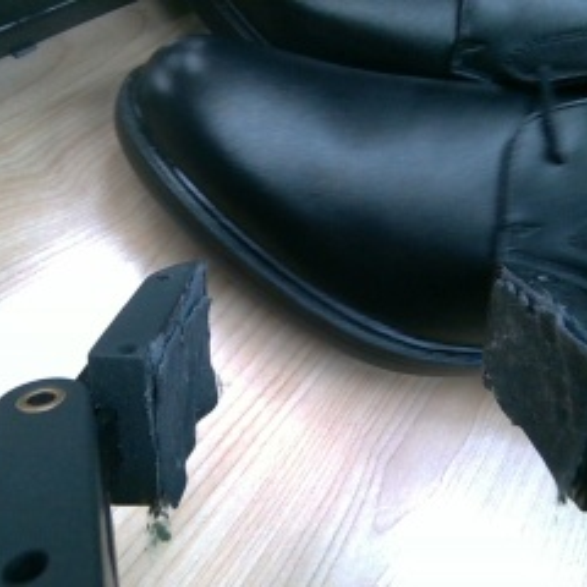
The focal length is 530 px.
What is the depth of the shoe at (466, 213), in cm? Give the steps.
Real size: about 9.8 cm
Edges: (450, 366), (480, 86)
Size in the image = sqrt((480 - 450)^2 + (366 - 86)^2) = 282 px
Distance = focal length * real size / size in the image = 530 * 9.8 / 282 = 18.4 cm
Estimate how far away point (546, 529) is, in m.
0.217
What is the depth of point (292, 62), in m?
0.189
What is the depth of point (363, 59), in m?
0.211
